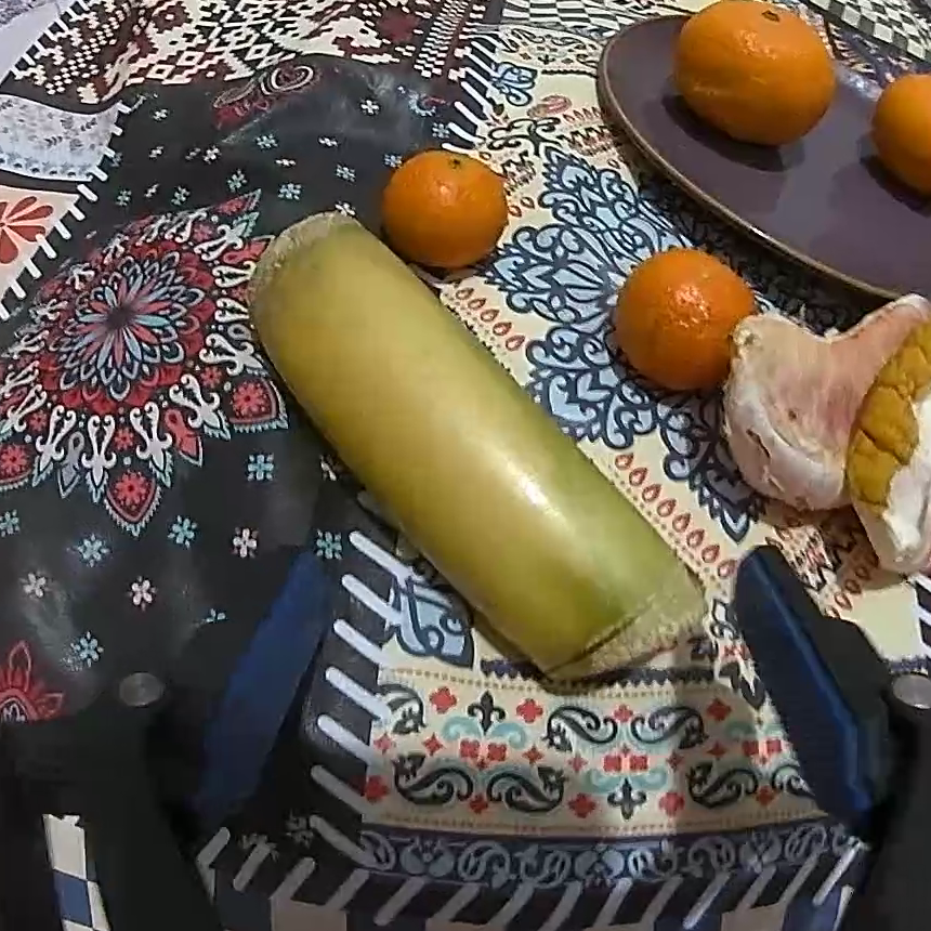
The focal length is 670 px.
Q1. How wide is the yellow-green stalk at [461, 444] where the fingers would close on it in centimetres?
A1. 3.7 cm

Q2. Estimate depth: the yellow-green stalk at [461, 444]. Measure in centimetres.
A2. 11.9 cm

